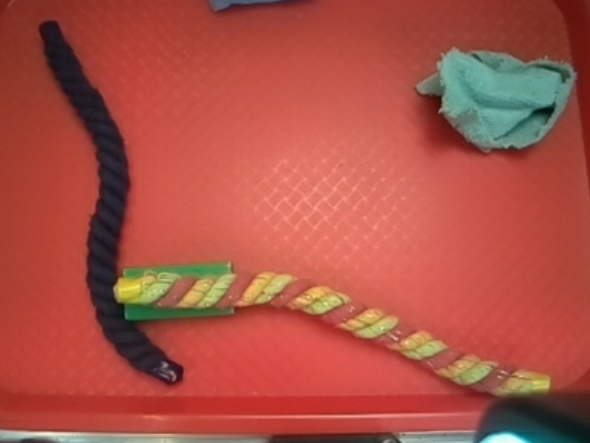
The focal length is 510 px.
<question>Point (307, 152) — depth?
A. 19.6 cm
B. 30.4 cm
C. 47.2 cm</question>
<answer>B.</answer>
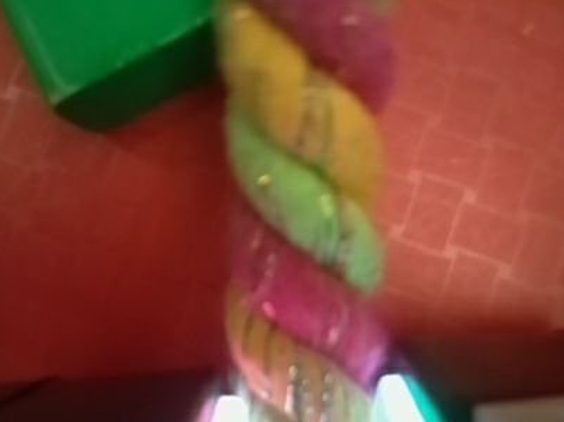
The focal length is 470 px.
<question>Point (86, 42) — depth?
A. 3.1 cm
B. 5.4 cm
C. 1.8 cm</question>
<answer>B.</answer>
